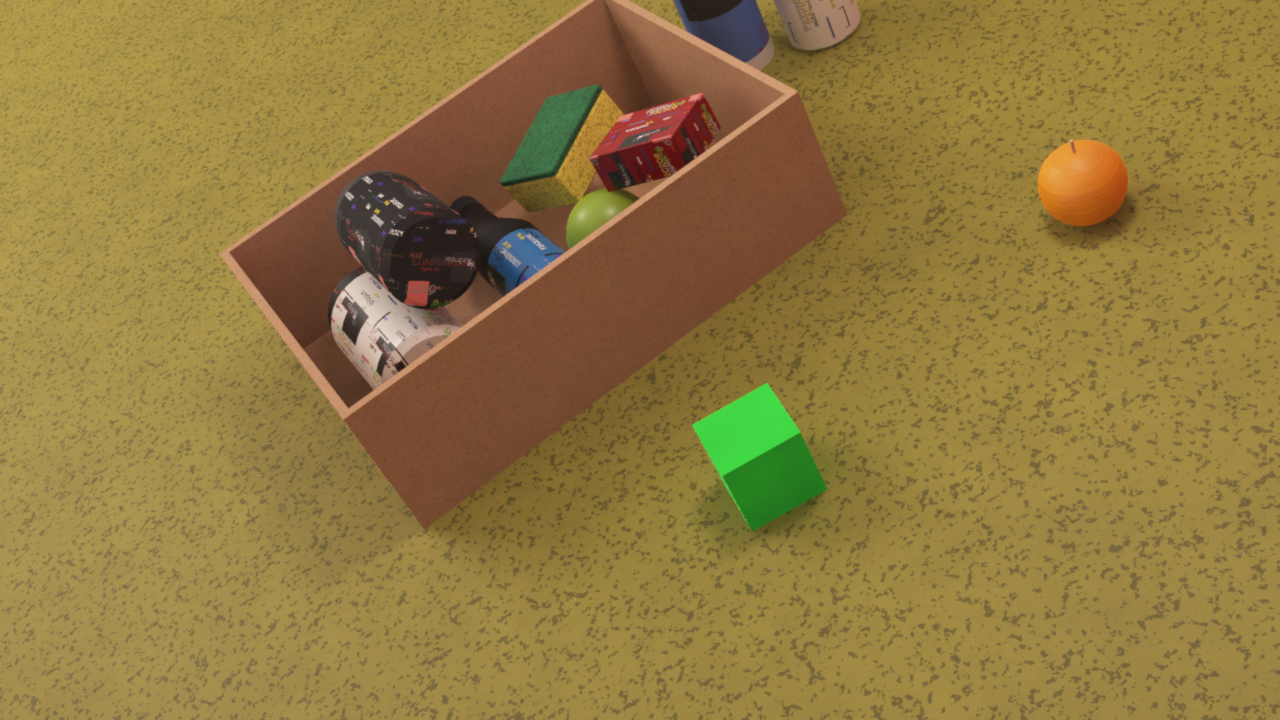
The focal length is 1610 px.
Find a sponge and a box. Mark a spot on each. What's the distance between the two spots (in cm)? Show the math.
Sponge: pixel (560, 149), depth ~ 127.0 cm
Box: pixel (655, 142), depth ~ 120.7 cm
Difference in the image plane ~ 7.4 cm
Depth difference = 127.0 - 120.7 = 6.3 cm
Straight-line distance = sqrt(difference in the image plane**2 + depth difference**2) = sqrt(7.4**2 + 6.3**2) = 9.7 cm
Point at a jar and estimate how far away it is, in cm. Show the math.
Pixel: (407, 239)
Edge pixels: (371, 273), (442, 202)
Size in pixels = sqrt((442 - 371)**2 + (273 - 202)**2) = 100 px
Actual size ~ 7.4 cm
Depth = focal length * actual size / size in pixels = 1610 * 7.4 / 100 = 119.1 cm
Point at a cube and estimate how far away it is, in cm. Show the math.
Pixel: (760, 456)
Edge pixels: (731, 403), (790, 509)
Size in pixels = sqrt((790 - 731)**2 + (509 - 403)**2) = 121 px
Actual size ~ 7.9 cm
Depth = focal length * actual size / size in pixels = 1610 * 7.9 / 121 = 105.1 cm
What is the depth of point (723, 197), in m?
1.172
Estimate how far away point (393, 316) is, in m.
1.221
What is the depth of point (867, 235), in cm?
121.2
